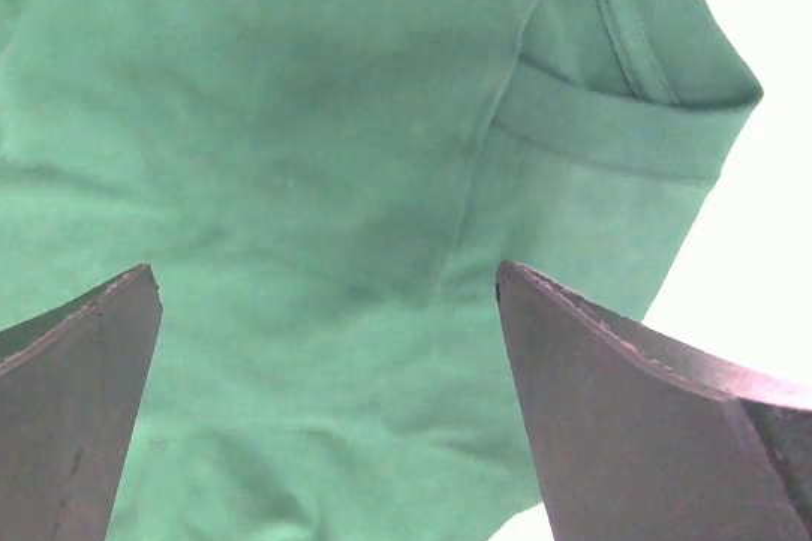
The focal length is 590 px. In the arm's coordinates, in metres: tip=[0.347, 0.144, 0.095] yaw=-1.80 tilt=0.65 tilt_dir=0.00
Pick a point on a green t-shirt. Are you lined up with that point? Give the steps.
Green t-shirt: at (310, 75)
Spot straight below the gripper: (368, 197)
Gap right in the image ~ -0.023 m
Gap up in the image ~ 0.047 m
Image right, in the arm's axes = (cos(yaw), sin(yaw)) = (cos(-1.80), sin(-1.80)) = (-0.227, -0.974)
Image up, in the arm's axes = (-sin(yaw), cos(yaw)) = (0.974, -0.227)
Move = gap right * image right + gap up * image up = -0.023 * (-0.227, -0.974) + 0.047 * (0.974, -0.227) = (0.051, 0.012) m
Goal = tip + move = (0.347, 0.144) + (0.051, 0.012) = (0.398, 0.156) m
Length of the move = sqrt(0.051**2 + 0.012**2) = 0.052 m
Lined up (within 0.02 m)? 0.052 >= 0.02, so no
